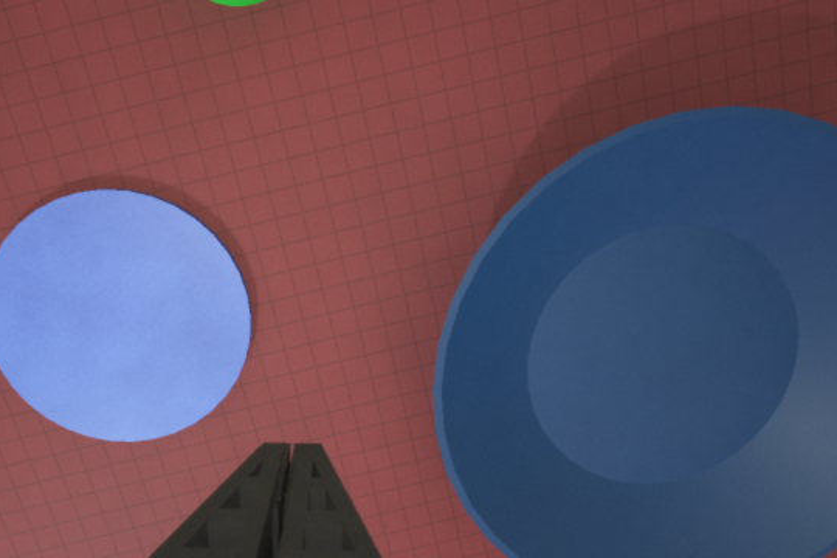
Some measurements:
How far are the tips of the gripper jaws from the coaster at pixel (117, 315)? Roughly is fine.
13 centimeters
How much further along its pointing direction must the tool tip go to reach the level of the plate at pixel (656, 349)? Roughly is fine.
11 centimeters
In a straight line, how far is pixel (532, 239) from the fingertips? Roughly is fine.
12 centimeters
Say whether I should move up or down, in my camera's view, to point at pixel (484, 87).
up
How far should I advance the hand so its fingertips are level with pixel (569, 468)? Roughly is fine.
11 centimeters
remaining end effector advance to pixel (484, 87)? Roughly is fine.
12 centimeters
